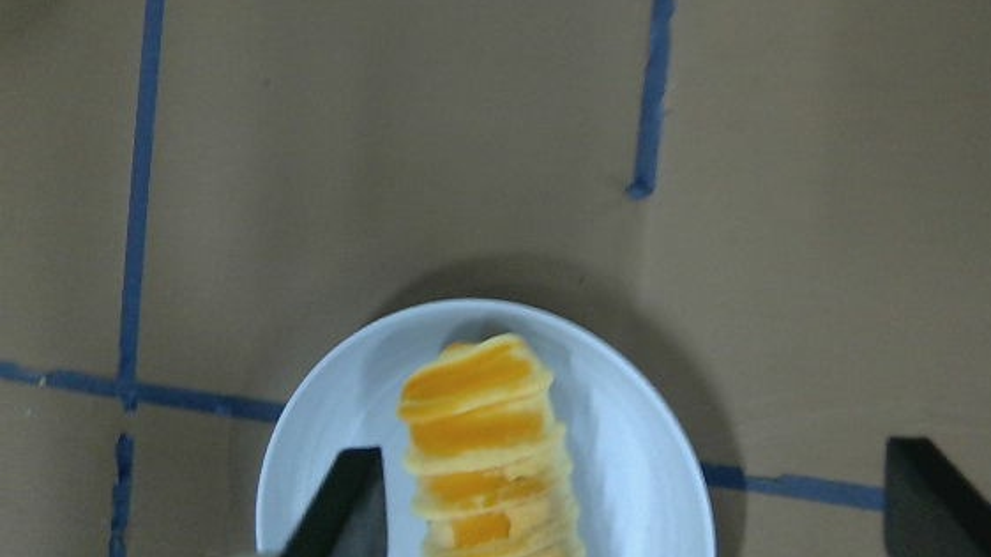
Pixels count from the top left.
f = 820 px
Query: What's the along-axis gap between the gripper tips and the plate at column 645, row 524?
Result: 0.182 m
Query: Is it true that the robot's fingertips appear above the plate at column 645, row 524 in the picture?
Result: yes
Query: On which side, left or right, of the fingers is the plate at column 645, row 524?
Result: right
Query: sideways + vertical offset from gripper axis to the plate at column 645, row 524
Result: 0.021 m right / 0.119 m down
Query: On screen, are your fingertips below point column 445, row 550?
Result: no
